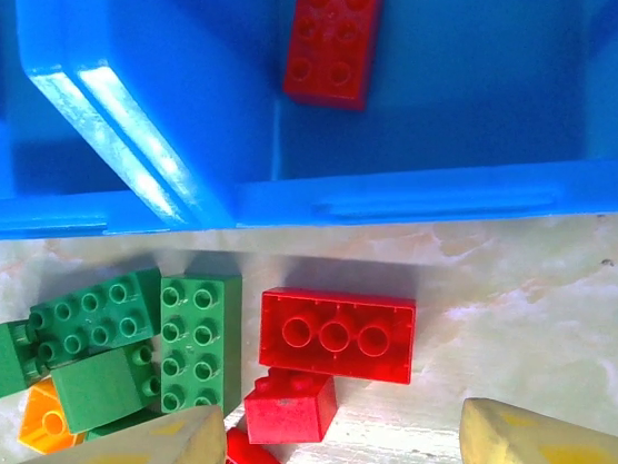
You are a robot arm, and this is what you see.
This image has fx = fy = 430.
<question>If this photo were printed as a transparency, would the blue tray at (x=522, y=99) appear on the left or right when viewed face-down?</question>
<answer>Left</answer>
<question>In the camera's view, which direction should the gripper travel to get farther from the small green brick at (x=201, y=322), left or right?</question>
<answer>Right</answer>
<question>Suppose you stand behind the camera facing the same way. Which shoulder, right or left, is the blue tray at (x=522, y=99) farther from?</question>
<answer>Left</answer>
